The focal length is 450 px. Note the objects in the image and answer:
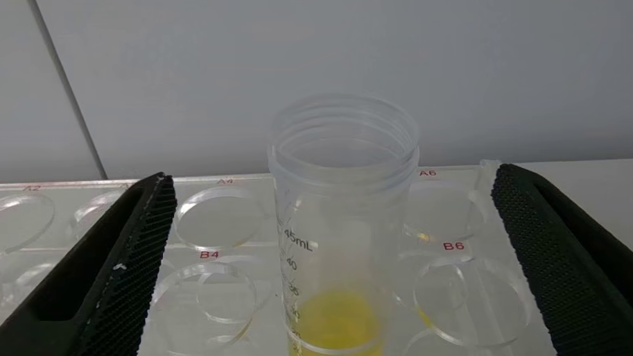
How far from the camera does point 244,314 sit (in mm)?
184

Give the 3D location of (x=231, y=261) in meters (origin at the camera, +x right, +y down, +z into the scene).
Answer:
(-0.040, 0.039, 0.207)

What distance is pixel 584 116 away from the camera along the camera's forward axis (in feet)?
0.956

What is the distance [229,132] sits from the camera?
0.284 meters

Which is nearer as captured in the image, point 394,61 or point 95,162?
point 394,61

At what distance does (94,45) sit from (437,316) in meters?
0.224

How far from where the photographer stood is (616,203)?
0.257m

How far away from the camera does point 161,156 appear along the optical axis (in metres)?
0.290

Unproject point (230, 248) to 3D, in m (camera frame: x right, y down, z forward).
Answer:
(-0.041, 0.034, 0.213)

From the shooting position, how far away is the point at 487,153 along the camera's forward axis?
303 millimetres

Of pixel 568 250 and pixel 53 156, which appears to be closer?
pixel 568 250

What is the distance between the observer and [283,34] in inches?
9.84

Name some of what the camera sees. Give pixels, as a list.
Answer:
- yellow tube [342,259]

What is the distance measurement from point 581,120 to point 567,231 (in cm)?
23.1

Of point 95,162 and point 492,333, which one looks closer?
point 492,333

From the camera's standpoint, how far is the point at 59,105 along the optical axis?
10.54 inches

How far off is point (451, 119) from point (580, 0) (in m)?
0.090

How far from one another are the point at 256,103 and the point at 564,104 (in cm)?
18.9
